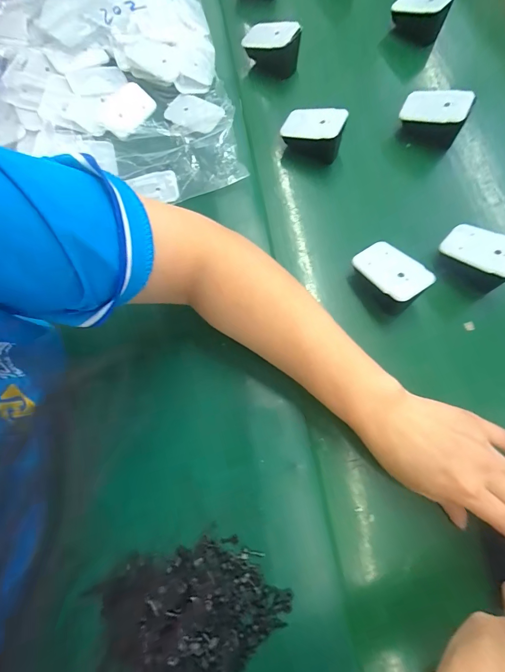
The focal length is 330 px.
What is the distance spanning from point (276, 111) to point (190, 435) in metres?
0.415

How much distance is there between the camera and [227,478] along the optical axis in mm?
289

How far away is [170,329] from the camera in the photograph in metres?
0.326

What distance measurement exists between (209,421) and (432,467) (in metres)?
0.185

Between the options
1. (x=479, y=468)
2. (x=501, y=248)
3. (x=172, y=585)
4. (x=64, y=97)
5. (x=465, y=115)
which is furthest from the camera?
(x=64, y=97)

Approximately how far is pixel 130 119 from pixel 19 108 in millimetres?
129

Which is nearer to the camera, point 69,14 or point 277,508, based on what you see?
point 277,508

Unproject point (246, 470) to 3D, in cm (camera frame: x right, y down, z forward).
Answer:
(-0.6, 11.7, 28.6)

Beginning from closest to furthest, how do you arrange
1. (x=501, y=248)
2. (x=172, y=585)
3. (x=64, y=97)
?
(x=172, y=585) < (x=501, y=248) < (x=64, y=97)

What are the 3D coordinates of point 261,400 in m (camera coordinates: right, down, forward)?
(0.008, 0.059, 0.301)

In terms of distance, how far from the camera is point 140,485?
0.299 metres

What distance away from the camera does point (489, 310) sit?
827 millimetres

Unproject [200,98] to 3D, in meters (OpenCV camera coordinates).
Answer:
(-0.060, -0.278, 0.383)

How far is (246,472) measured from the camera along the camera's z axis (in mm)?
285

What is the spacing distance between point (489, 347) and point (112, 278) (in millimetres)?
968

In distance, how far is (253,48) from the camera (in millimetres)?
412

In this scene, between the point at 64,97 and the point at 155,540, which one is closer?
the point at 155,540

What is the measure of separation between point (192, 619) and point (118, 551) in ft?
0.261

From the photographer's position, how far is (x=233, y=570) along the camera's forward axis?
258 millimetres

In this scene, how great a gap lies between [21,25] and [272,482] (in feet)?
1.915

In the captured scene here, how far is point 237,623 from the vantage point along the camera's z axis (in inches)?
9.67

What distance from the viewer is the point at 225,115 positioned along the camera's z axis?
37.2cm

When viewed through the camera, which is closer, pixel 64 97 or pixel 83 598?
pixel 83 598
